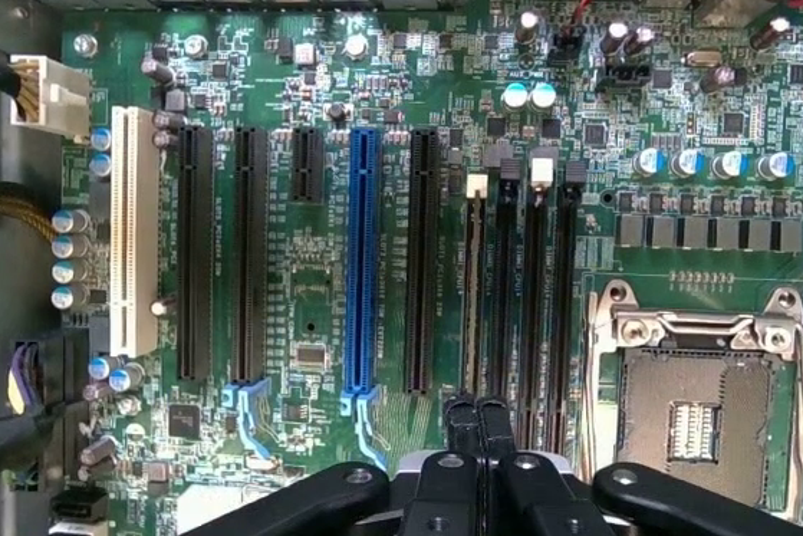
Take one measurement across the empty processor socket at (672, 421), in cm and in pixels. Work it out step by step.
True span ≈ 4.9 cm
Edges: (619, 417), (765, 430)
Span in pixels = √((765 − 619)² + (430 − 417)²) = 147 px
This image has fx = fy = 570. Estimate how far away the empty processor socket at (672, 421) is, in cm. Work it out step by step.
Depth = focal length × true span / span in pixels = 570 × 4.9 / 147 = 19.0 cm
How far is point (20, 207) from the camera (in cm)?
19.2
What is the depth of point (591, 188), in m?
0.194
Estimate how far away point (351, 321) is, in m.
0.192
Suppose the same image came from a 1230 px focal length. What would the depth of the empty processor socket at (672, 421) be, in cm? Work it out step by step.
Depth = focal length × true span / span in pixels = 1230 × 4.9 / 147 = 41.0 cm
